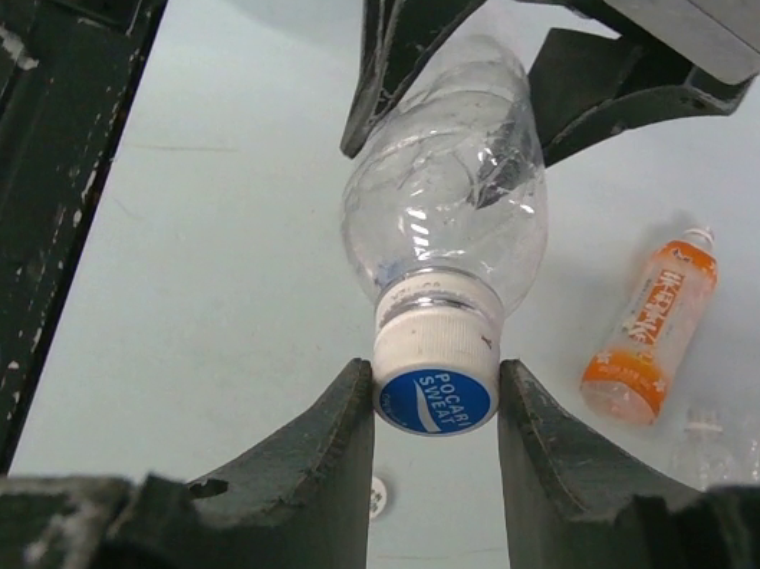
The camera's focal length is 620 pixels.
After a pan to centre the orange bottle @ [629, 369] that goes twice as far as needed, on which side of centre does the orange bottle @ [629, 369] end up, left or right?
Answer: left
If a robot used the white cap @ [436, 361]'s position as its estimate of where the orange bottle @ [629, 369] is, which way would that estimate be off in the image, right or left?
Answer: left
Which would be less likely to stick out past the edges of a small coaster if placed on it, the white cap @ [436, 361] or the orange bottle @ [629, 369]?
Answer: the white cap
If the orange bottle @ [629, 369] and the white cap @ [436, 361] were moved into a crowded drawer, which would need the smaller clear patch, the white cap @ [436, 361] or the orange bottle @ [629, 369]?
Answer: the white cap
